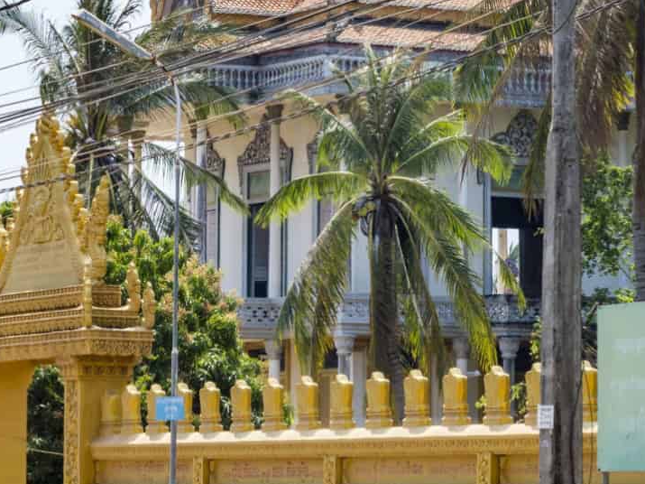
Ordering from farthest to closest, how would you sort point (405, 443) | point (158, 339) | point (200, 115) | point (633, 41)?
point (200, 115) > point (158, 339) > point (633, 41) > point (405, 443)

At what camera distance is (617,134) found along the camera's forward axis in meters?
48.6

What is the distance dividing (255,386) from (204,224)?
14.9 m

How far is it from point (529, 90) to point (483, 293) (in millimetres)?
4457

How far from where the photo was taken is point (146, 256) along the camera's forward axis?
118 ft

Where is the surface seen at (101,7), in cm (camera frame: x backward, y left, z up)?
(-4195, 420, 446)

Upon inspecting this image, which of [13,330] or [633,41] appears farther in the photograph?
[633,41]

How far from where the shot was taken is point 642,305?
13.9 meters

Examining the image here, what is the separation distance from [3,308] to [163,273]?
11872 mm

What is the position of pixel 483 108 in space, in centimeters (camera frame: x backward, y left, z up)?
(-3277, -235, 196)

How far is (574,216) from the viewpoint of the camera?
14766 mm

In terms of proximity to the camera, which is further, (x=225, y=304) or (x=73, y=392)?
(x=225, y=304)

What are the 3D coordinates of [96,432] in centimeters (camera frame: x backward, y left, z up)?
(-2280, 234, -198)

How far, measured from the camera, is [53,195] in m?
23.2

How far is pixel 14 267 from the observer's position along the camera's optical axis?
23.9 meters

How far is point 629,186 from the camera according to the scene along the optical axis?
44.4 metres

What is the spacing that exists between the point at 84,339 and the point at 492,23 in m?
14.1

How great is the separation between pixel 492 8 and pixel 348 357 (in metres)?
16.1

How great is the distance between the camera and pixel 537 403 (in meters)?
16.5

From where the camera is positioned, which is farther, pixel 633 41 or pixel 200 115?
pixel 200 115

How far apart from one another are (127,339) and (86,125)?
64.2 feet

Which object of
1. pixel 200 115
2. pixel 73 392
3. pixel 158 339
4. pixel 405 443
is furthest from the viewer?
pixel 200 115

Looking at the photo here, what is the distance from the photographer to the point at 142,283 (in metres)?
35.3
